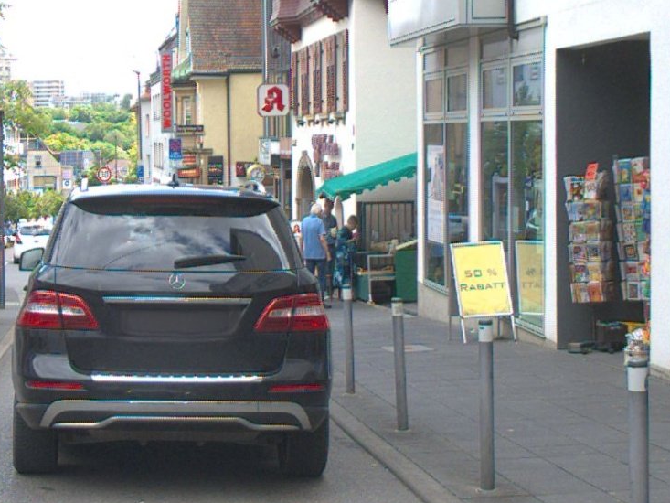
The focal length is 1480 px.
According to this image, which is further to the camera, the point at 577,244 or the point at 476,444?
the point at 577,244

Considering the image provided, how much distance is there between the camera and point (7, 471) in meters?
8.84

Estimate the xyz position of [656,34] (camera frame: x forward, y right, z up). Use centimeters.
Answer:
(1364, 284, 185)

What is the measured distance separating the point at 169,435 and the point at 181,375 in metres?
0.42

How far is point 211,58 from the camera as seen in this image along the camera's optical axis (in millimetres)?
64271

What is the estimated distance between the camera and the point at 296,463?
894 cm

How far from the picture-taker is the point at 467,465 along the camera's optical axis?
30.9ft

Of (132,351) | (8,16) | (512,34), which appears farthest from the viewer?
(8,16)

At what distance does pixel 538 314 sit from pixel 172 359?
10068 millimetres

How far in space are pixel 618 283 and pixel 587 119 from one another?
1.71 metres

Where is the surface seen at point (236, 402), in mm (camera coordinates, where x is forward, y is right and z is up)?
(8058, -535, -783)

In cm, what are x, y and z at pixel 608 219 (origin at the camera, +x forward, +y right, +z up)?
(1597, 282, 32)

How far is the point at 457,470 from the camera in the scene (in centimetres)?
917

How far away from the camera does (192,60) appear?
64165 millimetres

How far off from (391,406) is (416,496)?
3.81m

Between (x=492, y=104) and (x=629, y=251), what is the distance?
3727 mm

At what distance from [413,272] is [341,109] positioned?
5.55 m

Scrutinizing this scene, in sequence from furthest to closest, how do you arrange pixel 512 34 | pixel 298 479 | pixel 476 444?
pixel 512 34 → pixel 476 444 → pixel 298 479

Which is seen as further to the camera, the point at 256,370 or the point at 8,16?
the point at 8,16

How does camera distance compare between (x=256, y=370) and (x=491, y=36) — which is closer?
(x=256, y=370)

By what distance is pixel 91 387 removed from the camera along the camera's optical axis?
7776 mm

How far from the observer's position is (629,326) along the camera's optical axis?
1597 centimetres

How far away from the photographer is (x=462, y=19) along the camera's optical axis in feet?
57.9
